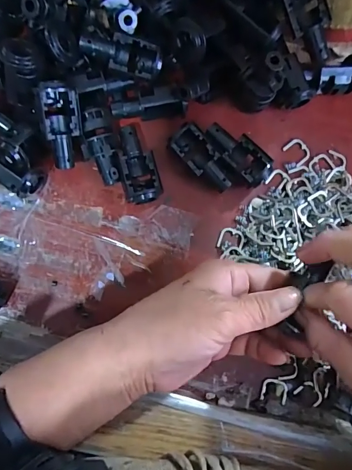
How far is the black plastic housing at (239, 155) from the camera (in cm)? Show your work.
Endpoints: (211, 124), (267, 178)
True size ≈ 5.6 cm
Size in pixels = √((267 - 211)² + (178 - 124)²) = 78 px
Focal length ≈ 370 px
Distance = focal length · true size / size in pixels = 370 · 5.6 / 78 = 26.6 cm
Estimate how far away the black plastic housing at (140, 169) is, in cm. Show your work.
Endpoints: (125, 126), (146, 202)
True size ≈ 5.6 cm
Size in pixels = √((146 - 125)² + (202 - 126)²) = 79 px
Distance = focal length · true size / size in pixels = 370 · 5.6 / 79 = 26.2 cm
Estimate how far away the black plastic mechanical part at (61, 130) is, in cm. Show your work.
Endpoints: (55, 81), (69, 169)
True size ≈ 5.7 cm
Size in pixels = √((69 - 55)² + (169 - 81)²) = 89 px
Distance = focal length · true size / size in pixels = 370 · 5.7 / 89 = 23.7 cm
